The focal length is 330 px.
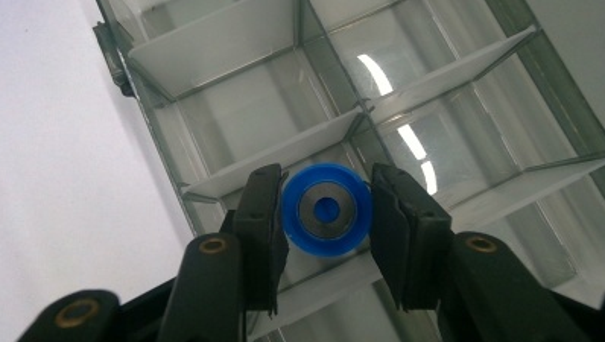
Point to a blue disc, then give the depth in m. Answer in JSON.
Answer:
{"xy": [326, 210], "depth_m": 0.093}

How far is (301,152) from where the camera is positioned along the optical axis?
0.127 m

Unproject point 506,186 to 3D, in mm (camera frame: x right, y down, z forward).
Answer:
(82, 6, 133)

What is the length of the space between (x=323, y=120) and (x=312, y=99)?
11 mm

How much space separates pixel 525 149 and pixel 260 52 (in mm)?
124

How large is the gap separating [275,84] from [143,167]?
69mm

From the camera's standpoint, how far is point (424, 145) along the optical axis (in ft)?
0.480

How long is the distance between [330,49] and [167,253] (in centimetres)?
10.4

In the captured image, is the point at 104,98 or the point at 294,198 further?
the point at 104,98

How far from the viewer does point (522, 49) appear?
0.119 m

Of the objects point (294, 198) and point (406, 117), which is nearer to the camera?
point (294, 198)

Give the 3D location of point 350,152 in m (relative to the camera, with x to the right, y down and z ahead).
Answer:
(0.021, -0.008, 0.143)

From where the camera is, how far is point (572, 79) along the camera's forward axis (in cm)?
10.7

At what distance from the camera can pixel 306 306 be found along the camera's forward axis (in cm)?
9.8

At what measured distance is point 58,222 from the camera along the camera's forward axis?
0.458ft

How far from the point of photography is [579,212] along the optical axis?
0.142m

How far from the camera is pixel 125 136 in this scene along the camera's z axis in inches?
5.71
